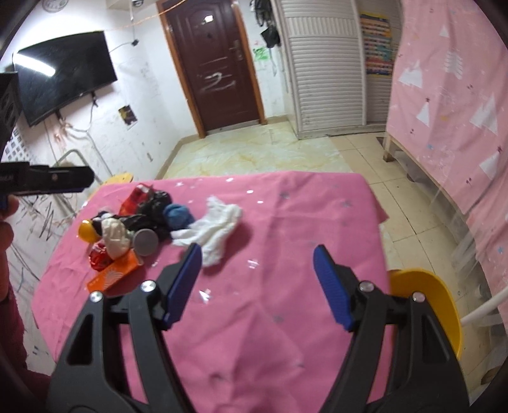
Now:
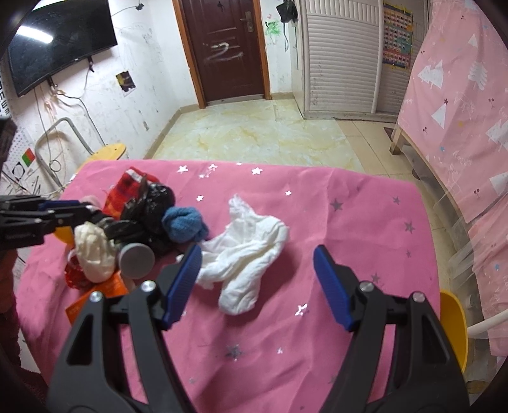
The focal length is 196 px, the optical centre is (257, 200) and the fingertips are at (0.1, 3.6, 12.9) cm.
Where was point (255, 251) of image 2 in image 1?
[219, 224]
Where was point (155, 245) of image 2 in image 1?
[158, 230]
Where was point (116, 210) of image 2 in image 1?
[129, 212]
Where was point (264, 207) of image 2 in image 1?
[232, 202]
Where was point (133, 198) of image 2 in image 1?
[143, 201]
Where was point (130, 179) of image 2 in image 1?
[139, 191]
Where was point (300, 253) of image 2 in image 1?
[253, 227]
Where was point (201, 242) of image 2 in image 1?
[188, 225]
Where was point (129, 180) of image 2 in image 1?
[139, 192]
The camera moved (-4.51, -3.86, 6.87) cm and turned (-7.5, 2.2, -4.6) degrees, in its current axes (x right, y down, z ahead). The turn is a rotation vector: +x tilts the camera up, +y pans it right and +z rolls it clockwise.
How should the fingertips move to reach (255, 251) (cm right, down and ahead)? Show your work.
Match in image 1: (219, 224)
Lens distortion: small
Corrected for the turn = (219, 224) rotated by (7.5, -2.2, 4.6) degrees = (211, 195)
Parallax in y = 195 - 251 = -56 px
Pixels from centre = 195 - 200 = -5 px
Depth = (focal length * move down - pixels from centre * move ahead) / parallax = (196 * (-3.86) - (-5) * 6.87) / (-56) = (-756.56 - (-34.35)) / (-56) = -722.21 / (-56) = 12.9 cm
Right of the camera = (x - centre x) * depth / focal length = (255 - 257) * 12.9 / 196 = -0.1 cm
Down from the camera = (y - centre y) * depth / focal length = (251 - 200) * 12.9 / 196 = 3.4 cm
From the fingertips = (right, down, depth) - fingertips = (-0.1, 3.4, 12.9) - (0.1, 3.6, 12.9) = (-0.2, -0.2, 0.0) cm
Between the fingers? yes
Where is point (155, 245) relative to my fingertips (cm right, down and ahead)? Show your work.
Match in image 1: (158, 230)
Lens distortion: significant, but it mostly cancels in the depth
Corrected for the turn = (158, 230) rotated by (7.5, -2.2, 4.6) degrees = (148, 196)
Parallax in y = 196 - 245 = -49 px
Pixels from centre = 196 - 200 = -4 px
Depth = (focal length * move down - pixels from centre * move ahead) / parallax = (196 * (-3.86) - (-4) * 6.87) / (-49) = (-756.56 - (-27.48)) / (-49) = -729.08 / (-49) = 14.9 cm
Right of the camera ≈ -8.8 cm
Down from the camera ≈ 3.8 cm
From the fingertips = (right, down, depth) - fingertips = (-8.8, 3.8, 14.9) - (0.1, 3.6, 12.9) = (-8.9, 0.2, 2.0) cm
Between the fingers? no
